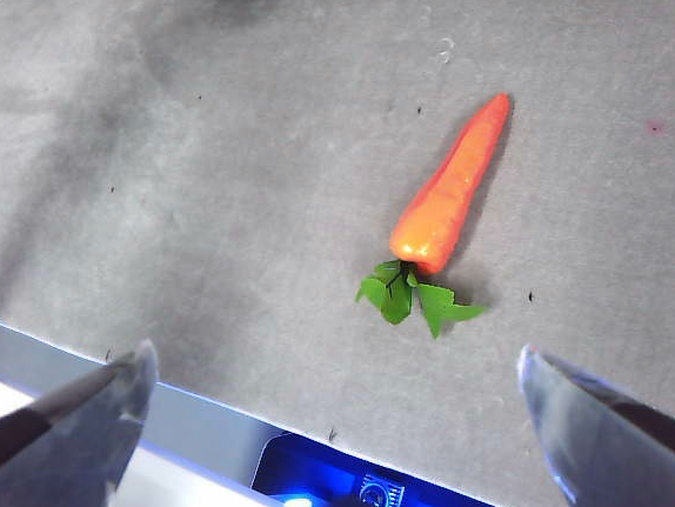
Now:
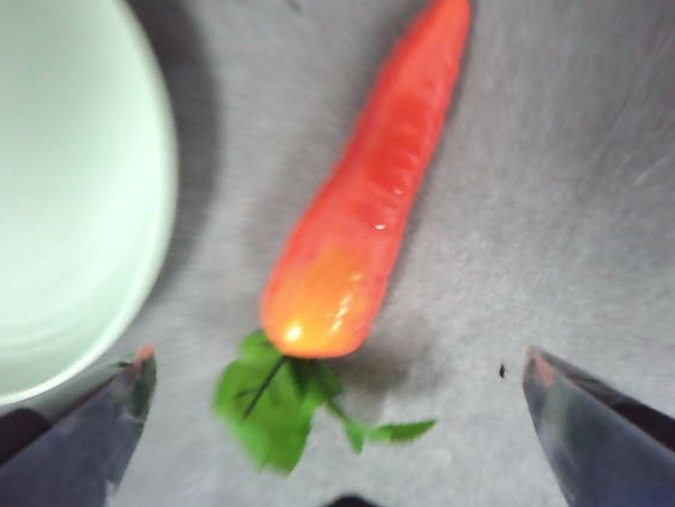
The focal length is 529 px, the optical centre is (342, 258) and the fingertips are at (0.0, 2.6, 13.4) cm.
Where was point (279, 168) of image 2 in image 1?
[405, 187]
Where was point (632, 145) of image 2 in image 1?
[602, 166]
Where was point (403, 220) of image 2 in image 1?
[470, 196]
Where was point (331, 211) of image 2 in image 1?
[429, 191]
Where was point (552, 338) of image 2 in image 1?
[561, 275]
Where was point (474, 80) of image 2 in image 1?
[513, 138]
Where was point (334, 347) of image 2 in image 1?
[427, 254]
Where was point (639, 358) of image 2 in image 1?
[616, 285]
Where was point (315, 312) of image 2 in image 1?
[418, 234]
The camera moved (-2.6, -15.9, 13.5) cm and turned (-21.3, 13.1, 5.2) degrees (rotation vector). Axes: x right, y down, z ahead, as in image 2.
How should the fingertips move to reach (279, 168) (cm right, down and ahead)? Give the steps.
Match in image 1: (405, 187)
Lens distortion: small
Corrected for the turn = (405, 187) rotated by (21.3, -13.1, -5.2) degrees = (265, -36)
Shift in y = -36 - 168 = -204 px
Pixels from centre = -36 - 258 = -294 px
Depth = (focal length × move down - pixels from centre × move ahead) / shift = (529 × (-15.9) - (-294) × 13.5) / (-204) = (-8411.1 - (-3969)) / (-204) = -4442.1 / (-204) = 21.8 cm
Right of the camera = (x - centre x) × depth / focal length = (279 - 342) × 21.8 / 529 = -2.6 cm
Down from the camera = (y - centre y) × depth / focal length = (168 - 258) × 21.8 / 529 = -3.7 cm
Offset = (right, down, depth) - fingertips = (-2.6, -3.7, 21.8) - (0.0, 2.6, 13.4) = (-2.6, -6.3, 8.4) cm
Would closing now pinch that exact spot? no
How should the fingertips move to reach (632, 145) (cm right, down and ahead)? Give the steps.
Match in image 1: (602, 166)
Lens distortion: small
Corrected for the turn = (602, 166) rotated by (21.3, -13.1, -5.2) degrees = (472, -64)
Shift in y = -64 - 145 = -209 px
Pixels from centre = -64 - 258 = -322 px
Depth = (focal length × move down - pixels from centre × move ahead) / shift = (529 × (-15.9) - (-322) × 13.5) / (-209) = (-8411.1 - (-4347)) / (-209) = -4064.1 / (-209) = 19.4 cm
Right of the camera = (x - centre x) × depth / focal length = (632 - 342) × 19.4 / 529 = 10.6 cm
Down from the camera = (y - centre y) × depth / focal length = (145 - 258) × 19.4 / 529 = -4.1 cm
Offset = (right, down, depth) - fingertips = (10.6, -4.1, 19.4) - (0.0, 2.6, 13.4) = (10.6, -6.7, 6.0) cm
Would closing now pinch that exact spot? no
